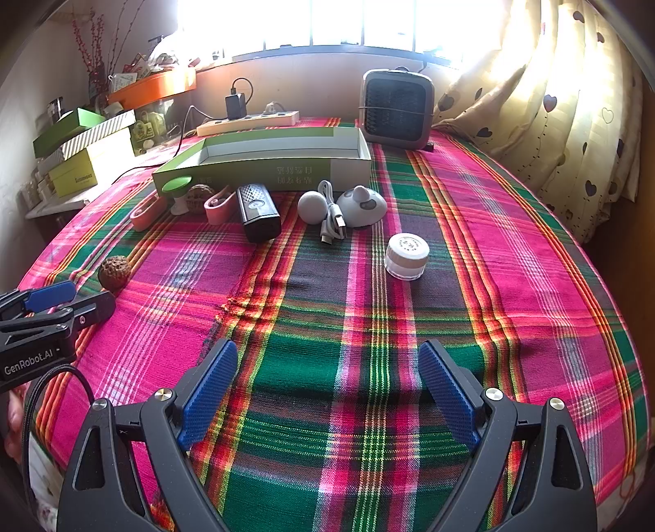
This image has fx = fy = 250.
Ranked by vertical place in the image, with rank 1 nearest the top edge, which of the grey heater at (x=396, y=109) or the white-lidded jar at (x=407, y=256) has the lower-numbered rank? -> the grey heater
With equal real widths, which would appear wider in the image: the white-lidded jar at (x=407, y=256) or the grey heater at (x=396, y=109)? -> the white-lidded jar
